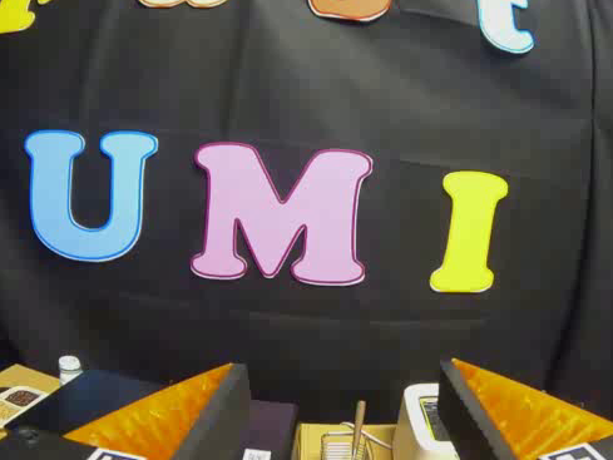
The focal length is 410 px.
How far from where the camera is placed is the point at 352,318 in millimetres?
862

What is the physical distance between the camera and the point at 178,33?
31.04 inches

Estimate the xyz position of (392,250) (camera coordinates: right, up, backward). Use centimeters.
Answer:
(18.1, -5.0, -85.3)

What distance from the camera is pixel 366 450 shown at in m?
0.592

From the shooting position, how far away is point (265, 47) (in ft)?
2.626

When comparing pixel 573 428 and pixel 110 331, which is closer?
pixel 573 428

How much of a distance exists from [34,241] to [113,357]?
35.7 cm

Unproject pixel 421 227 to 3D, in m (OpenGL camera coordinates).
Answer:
(0.245, 0.004, -0.853)

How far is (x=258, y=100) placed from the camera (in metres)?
0.813

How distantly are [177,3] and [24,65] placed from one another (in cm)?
43.4

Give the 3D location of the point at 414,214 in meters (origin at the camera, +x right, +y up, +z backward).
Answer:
(0.228, 0.035, -0.849)

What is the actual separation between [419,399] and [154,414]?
0.579m

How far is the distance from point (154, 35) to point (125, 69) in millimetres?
109

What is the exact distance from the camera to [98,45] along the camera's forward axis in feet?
2.557

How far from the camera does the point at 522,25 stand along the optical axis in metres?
0.824

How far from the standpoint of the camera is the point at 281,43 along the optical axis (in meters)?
0.800

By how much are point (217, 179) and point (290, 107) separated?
0.228 metres

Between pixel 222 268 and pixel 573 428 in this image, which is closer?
pixel 573 428

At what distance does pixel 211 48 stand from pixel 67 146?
41.0 centimetres

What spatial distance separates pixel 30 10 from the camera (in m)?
0.750

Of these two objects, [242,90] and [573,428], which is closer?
[573,428]
